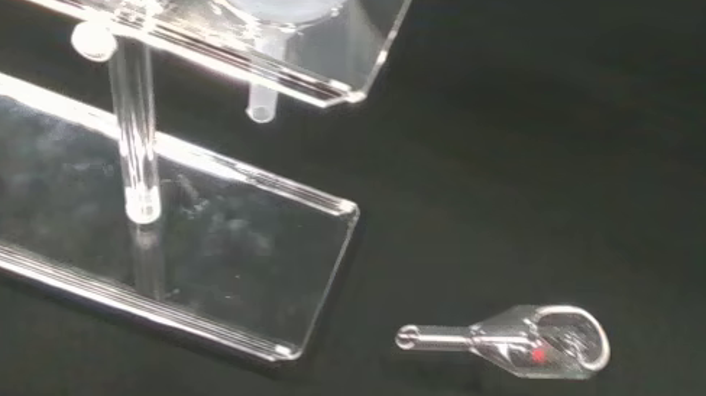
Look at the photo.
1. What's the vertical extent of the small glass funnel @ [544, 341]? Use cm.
It stands 2.1 centimeters high.
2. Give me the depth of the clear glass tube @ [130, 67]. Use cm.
It's roughly 34.4 centimeters from the lens.
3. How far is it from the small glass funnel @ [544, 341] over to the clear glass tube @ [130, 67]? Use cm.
I'd say 23.4 centimeters.
